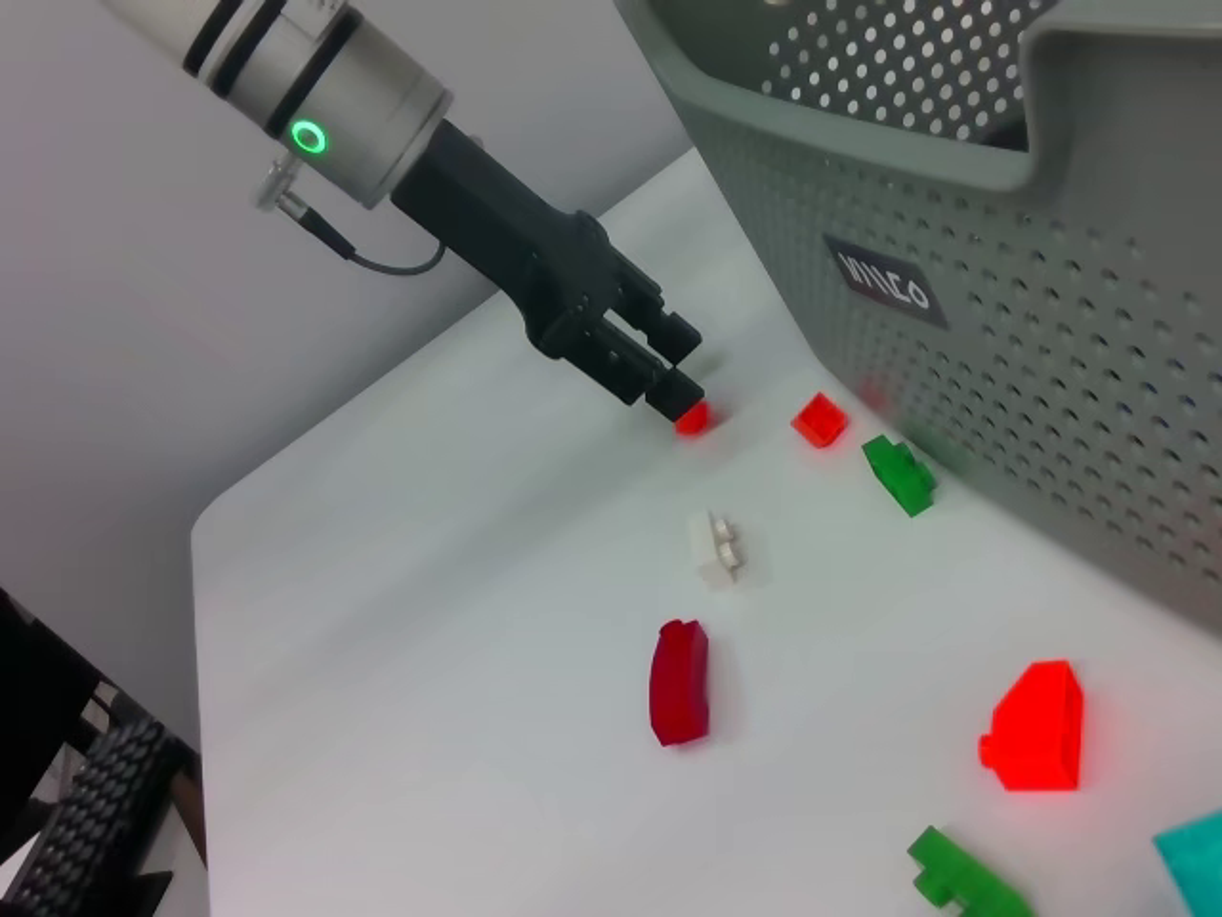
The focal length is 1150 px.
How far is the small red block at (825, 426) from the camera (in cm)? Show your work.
Physical size ≈ 1.9 cm
Opposite edges: (805, 406), (838, 439)
Size in pixels = sqrt((838 - 805)^2 + (439 - 406)^2) = 47 px
Depth = focal length * physical size / size in pixels = 1150 * 1.9 / 47 = 46.5 cm
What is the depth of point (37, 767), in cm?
86.9
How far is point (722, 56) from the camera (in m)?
0.463
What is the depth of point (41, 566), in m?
0.793
